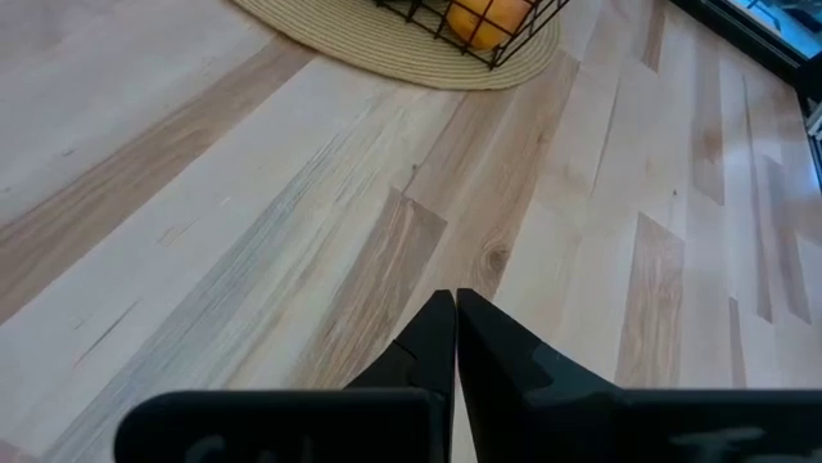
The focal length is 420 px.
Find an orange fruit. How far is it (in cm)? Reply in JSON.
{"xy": [460, 23], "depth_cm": 32.5}
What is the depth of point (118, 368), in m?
0.161
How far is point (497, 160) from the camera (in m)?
0.297
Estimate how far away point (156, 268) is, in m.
0.183
